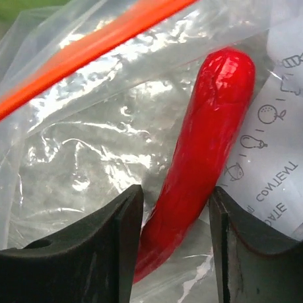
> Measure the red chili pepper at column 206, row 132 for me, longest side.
4.3 inches
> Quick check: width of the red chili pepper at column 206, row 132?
0.9 inches
